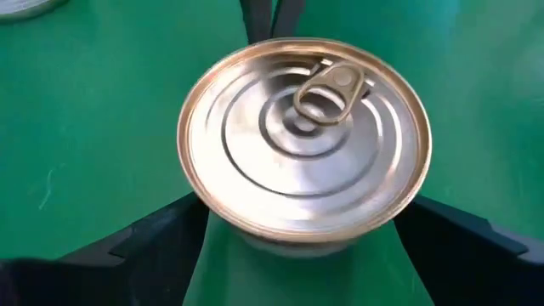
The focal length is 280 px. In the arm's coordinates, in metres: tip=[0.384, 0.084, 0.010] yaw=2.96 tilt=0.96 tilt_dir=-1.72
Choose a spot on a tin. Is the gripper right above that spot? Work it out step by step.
Tin: pixel (303, 135)
Spot straight below the gripper: (304, 201)
Gap right in the picture ≈ -0.001 m
Gap up in the picture ≈ 0.010 m
Picture right, in the arm's axes = (cos(yaw), sin(yaw)) = (cos(2.96), sin(2.96)) = (-0.984, 0.181)
Picture up, in the arm's axes = (-sin(yaw), cos(yaw)) = (-0.181, -0.984)
Move = gap right · picture right + gap up · picture up = -0.001 · (-0.984, 0.181) + 0.010 · (-0.181, -0.984) = (-0.001, -0.010) m
Goal = tip + move = (0.384, 0.084) + (-0.001, -0.010) = (0.383, 0.074) m
Length of the move = √((-0.001)² + (-0.010)²) = 0.010 m
Lined up (within 0.02 m)? 0.010 < 0.02, so yes
